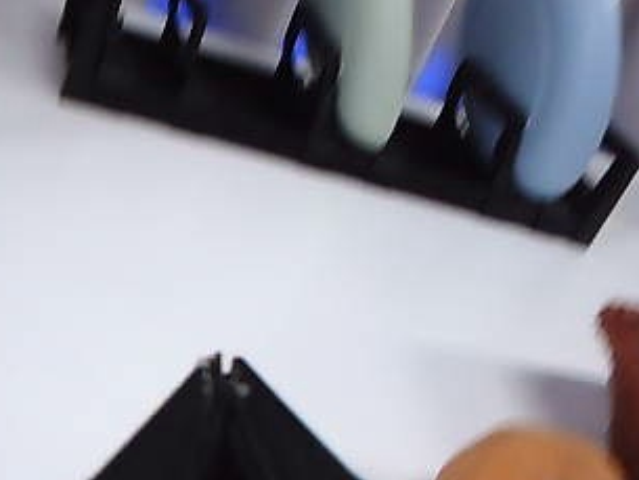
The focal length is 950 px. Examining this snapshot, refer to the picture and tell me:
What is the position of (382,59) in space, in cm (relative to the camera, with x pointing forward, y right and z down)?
(57.6, 3.8, -10.9)

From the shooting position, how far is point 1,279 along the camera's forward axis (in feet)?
1.272

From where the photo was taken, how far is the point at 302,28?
0.657m

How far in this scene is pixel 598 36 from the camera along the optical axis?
23.53 inches

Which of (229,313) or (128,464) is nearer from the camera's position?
(128,464)

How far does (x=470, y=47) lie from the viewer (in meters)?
0.736

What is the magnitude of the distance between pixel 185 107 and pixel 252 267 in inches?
5.73

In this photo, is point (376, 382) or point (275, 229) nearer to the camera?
point (376, 382)

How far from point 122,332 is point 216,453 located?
296 mm

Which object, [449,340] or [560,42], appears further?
[560,42]

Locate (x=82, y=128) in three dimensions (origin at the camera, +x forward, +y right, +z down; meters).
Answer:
(0.537, -0.137, -0.064)

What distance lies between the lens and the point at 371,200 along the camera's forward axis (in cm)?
62.9

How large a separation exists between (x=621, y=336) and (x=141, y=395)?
8.95 inches

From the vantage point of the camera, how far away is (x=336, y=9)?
0.592m

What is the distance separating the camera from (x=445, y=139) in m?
0.729

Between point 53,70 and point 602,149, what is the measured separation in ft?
1.360

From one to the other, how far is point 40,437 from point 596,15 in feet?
1.409

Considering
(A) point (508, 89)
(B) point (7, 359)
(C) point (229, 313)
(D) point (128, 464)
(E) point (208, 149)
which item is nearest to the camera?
(D) point (128, 464)

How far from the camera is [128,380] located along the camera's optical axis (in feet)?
1.219

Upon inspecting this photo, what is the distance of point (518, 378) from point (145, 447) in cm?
43.0

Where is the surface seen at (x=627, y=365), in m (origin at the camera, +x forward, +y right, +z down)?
(0.446, 0.137, 0.056)

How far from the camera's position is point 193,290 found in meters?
0.446

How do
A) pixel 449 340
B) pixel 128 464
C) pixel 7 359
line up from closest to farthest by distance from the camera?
pixel 128 464 < pixel 7 359 < pixel 449 340
